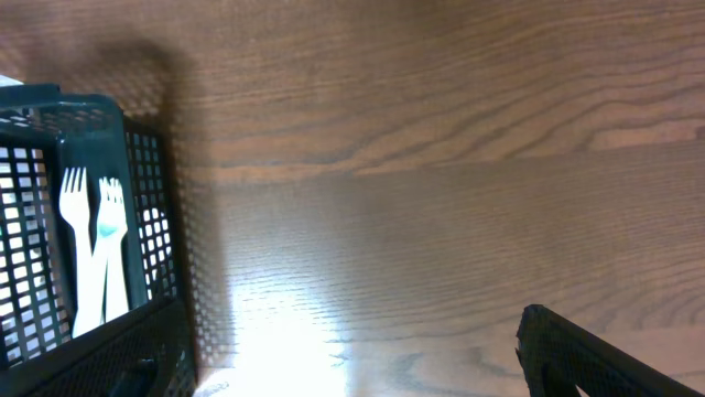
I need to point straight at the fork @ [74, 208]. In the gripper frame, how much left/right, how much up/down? It's 258 mm left and 76 mm down.
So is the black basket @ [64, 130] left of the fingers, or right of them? Easy: left.
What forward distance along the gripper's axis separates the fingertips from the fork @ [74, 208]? 222 mm.
